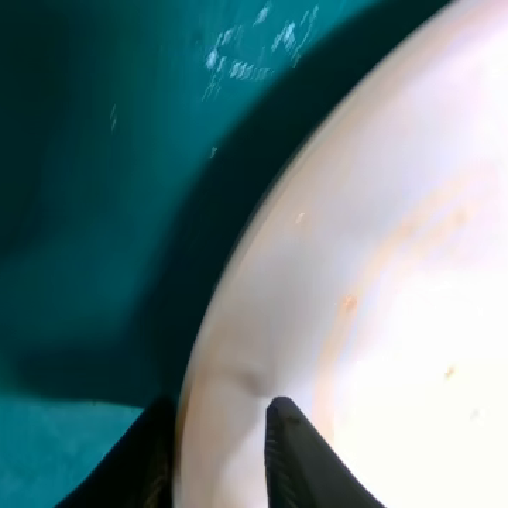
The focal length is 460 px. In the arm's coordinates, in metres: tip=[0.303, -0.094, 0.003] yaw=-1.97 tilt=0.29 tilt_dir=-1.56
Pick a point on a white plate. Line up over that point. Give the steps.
White plate: at (452, 261)
Where the gripper would land: (214, 405)
Offset right in the image ≈ 0.060 m
Offset up in the image ≈ 0.026 m
Image right, in the arm's axes = (cos(yaw), sin(yaw)) = (cos(-1.97), sin(-1.97)) = (-0.389, -0.921)
Image up, in the arm's axes = (-sin(yaw), cos(yaw)) = (0.921, -0.389)
Move = offset right × image right + offset up × image up = 0.060 × (-0.389, -0.921) + 0.026 × (0.921, -0.389) = (0.001, -0.065) m
Goal = tip + move = (0.303, -0.094) + (0.001, -0.065) = (0.304, -0.159) m
Length of the move = √(0.001² + (-0.065)²) = 0.065 m
Lined up to begin with (within 0.02 m)? 0.065 ≥ 0.02, so no
